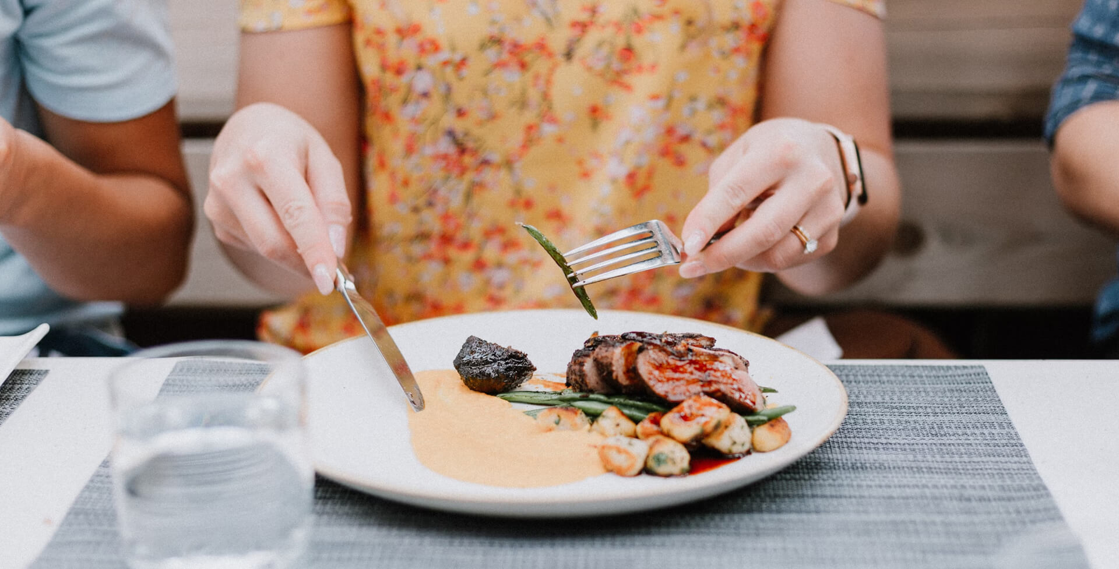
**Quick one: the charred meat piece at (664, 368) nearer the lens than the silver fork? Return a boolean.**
True

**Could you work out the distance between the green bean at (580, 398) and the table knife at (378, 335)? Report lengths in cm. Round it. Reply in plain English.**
The segment joining the green bean at (580, 398) and the table knife at (378, 335) has a length of 11cm.

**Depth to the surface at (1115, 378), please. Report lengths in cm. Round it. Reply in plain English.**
The surface at (1115, 378) sits 68cm from the camera.

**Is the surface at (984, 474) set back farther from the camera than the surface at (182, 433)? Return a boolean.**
True

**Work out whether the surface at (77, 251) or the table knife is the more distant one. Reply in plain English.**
Seen from the camera, of the surface at (77, 251) and the table knife the further one is the surface at (77, 251).

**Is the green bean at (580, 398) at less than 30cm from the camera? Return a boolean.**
False

